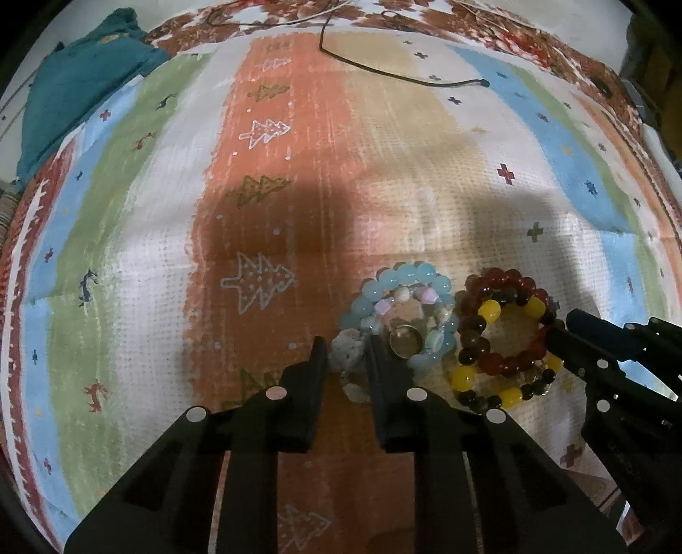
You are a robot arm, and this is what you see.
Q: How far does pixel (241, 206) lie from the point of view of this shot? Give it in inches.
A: Around 5.9 in.
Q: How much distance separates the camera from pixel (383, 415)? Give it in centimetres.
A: The camera is 6.3 cm from pixel (383, 415).
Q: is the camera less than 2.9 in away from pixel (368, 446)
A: No.
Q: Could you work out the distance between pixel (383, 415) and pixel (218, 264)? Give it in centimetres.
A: They're about 12.0 cm apart.
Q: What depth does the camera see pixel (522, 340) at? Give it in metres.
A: Around 0.133 m.
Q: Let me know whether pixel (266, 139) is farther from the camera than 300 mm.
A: No.
